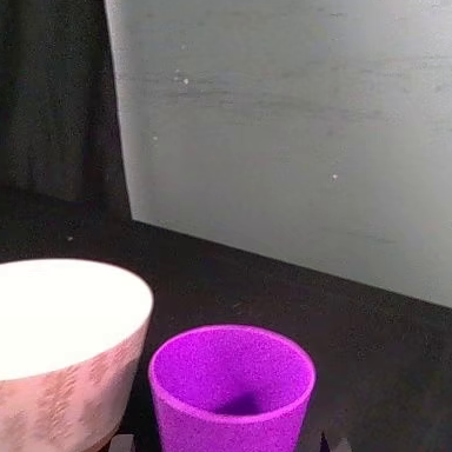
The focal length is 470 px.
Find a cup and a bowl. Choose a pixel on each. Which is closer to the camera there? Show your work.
Cup: pixel (232, 385), depth: about 22.1 cm
Bowl: pixel (14, 356), depth: about 29.7 cm
Depths: 22.1 < 29.7
Answer: cup
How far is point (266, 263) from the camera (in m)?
0.503
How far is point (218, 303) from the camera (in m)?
0.431
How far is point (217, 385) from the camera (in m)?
0.221
